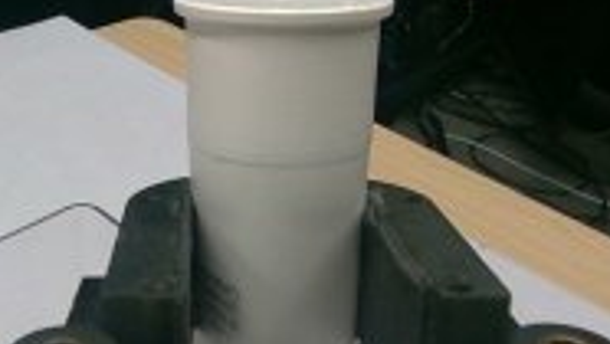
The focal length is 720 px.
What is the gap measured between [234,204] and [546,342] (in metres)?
0.039

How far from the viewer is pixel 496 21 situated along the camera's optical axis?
2031mm

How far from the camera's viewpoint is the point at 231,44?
8.5cm

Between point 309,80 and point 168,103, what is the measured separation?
16.75 inches

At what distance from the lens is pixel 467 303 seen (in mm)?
75

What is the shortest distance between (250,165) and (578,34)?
1.711 metres

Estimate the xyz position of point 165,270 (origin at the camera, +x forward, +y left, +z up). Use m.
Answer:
(0.077, 0.015, -0.011)

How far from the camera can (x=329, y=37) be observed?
85 millimetres

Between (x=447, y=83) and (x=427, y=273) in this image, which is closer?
(x=427, y=273)

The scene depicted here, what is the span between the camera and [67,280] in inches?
8.96

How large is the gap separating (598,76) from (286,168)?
1887 mm

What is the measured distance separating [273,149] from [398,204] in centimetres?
2.1

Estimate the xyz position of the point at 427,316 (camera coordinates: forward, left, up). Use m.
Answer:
(0.076, -0.013, -0.015)

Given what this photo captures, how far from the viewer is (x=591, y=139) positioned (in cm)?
194.4

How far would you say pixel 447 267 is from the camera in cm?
8.1

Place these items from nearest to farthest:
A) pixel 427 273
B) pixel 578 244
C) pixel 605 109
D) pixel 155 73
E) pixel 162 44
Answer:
pixel 427 273, pixel 578 244, pixel 155 73, pixel 162 44, pixel 605 109

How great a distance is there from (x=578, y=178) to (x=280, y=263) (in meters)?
1.811

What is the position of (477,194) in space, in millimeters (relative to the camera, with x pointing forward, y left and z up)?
(486, -111, -16)

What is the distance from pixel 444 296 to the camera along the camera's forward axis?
75 millimetres

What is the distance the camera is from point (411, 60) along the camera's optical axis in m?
1.984

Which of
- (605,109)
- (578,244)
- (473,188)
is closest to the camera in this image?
(578,244)

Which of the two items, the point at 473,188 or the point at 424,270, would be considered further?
the point at 473,188

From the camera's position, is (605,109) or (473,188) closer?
(473,188)
